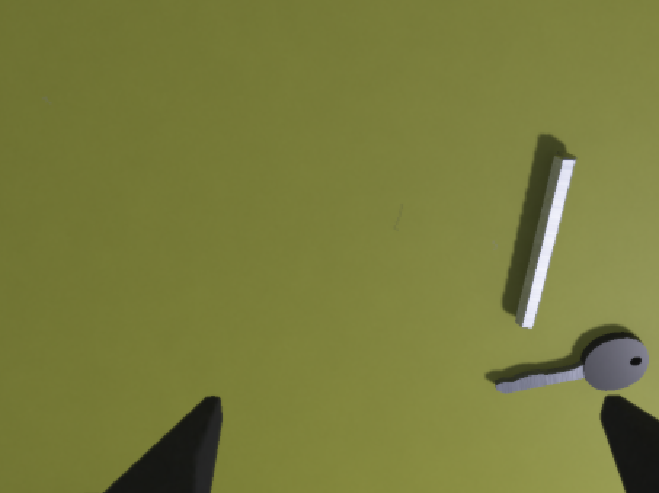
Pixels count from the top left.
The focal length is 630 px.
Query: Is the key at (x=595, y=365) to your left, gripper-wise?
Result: No
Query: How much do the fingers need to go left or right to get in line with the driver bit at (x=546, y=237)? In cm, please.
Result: Right 4.7 cm
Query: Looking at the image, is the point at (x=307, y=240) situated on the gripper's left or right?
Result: Left
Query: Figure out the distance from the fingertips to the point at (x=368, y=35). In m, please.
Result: 0.096 m
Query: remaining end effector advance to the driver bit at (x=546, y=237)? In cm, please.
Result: 7.1 cm
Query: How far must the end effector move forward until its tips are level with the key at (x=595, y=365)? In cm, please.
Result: 7.2 cm
